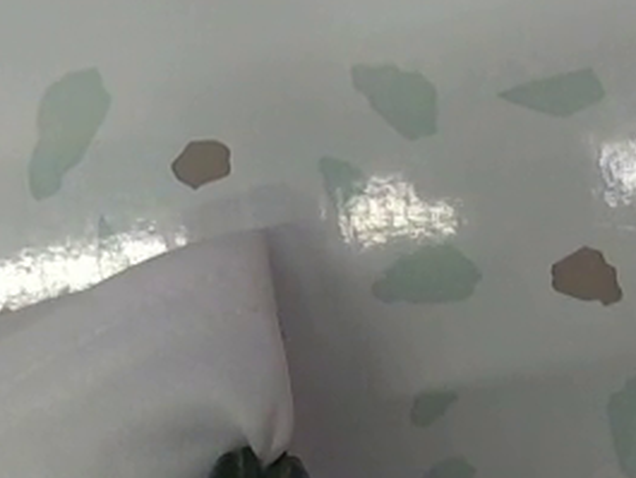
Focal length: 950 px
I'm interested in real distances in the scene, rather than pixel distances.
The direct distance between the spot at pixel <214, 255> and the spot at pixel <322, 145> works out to 2.6cm.
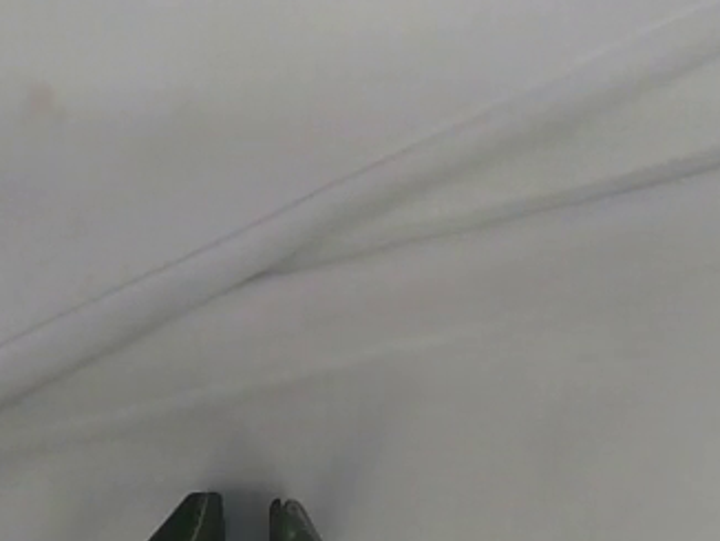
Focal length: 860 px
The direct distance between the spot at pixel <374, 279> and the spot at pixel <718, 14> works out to 6.9cm.
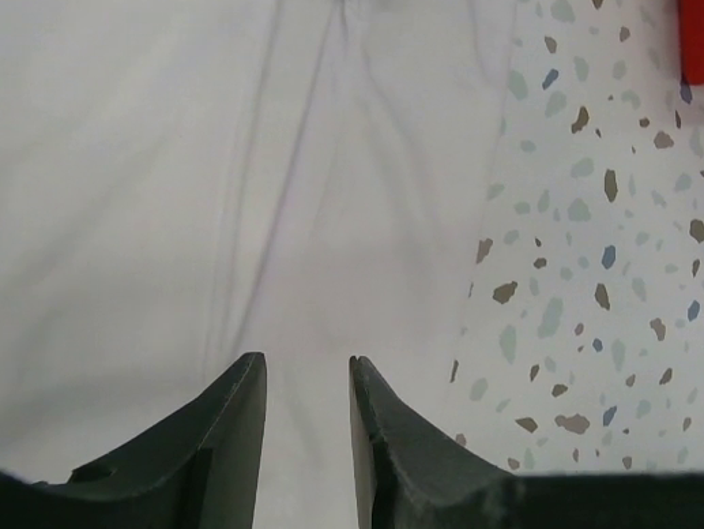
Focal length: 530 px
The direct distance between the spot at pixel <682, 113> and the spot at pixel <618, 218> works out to 9.9cm.
